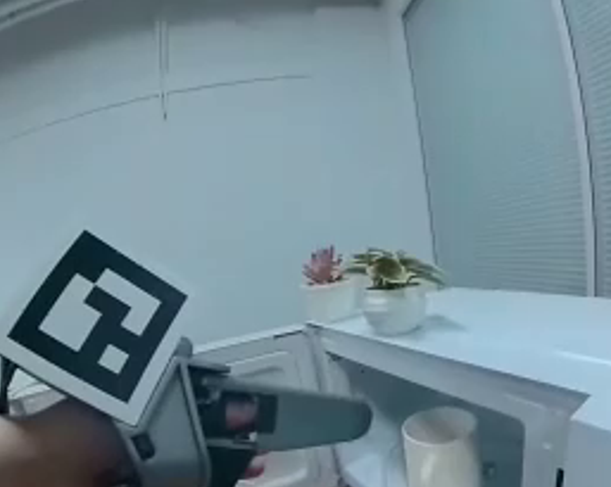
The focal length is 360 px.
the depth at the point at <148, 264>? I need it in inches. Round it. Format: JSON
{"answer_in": 6}

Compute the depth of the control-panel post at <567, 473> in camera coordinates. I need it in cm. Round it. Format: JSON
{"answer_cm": 12}

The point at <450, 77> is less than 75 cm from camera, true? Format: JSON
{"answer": false}

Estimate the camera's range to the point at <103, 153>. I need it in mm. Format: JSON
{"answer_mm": 2060}

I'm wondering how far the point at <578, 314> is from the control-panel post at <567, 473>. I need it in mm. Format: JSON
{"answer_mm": 208}

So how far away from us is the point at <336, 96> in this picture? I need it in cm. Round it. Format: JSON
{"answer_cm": 208}

